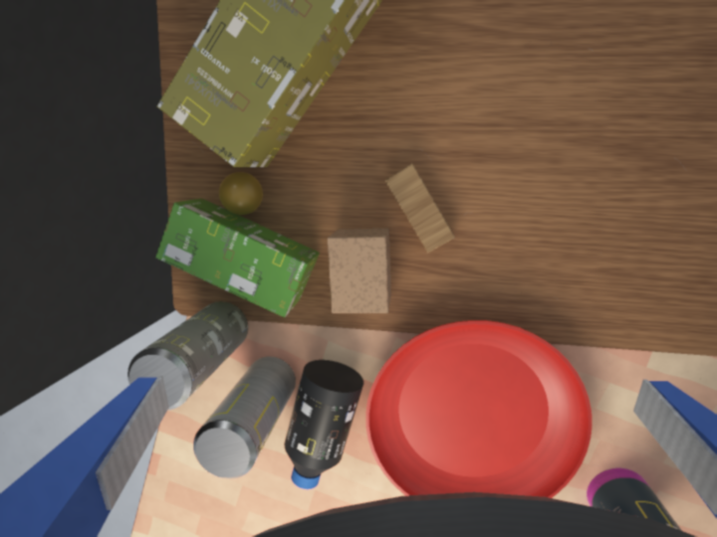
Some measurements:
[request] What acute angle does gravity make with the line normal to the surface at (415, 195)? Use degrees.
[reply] 0
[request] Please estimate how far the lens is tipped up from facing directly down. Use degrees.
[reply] 14
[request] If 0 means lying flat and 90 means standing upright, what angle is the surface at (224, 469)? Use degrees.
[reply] 0
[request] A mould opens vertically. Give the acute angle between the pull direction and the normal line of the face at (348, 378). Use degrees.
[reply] 90
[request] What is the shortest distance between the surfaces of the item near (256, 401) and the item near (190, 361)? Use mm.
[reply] 24
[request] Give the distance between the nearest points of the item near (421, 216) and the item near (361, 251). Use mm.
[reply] 21
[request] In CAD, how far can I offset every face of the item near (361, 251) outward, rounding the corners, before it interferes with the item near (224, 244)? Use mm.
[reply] 19
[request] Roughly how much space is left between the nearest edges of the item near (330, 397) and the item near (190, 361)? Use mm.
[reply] 69
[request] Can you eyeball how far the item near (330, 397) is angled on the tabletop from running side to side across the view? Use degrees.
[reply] 75
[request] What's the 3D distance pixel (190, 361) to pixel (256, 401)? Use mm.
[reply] 72
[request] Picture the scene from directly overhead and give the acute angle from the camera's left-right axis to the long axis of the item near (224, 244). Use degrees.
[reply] 24
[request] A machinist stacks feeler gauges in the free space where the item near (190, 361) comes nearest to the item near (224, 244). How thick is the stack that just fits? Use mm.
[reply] 33
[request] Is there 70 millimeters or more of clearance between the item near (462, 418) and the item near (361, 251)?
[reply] no
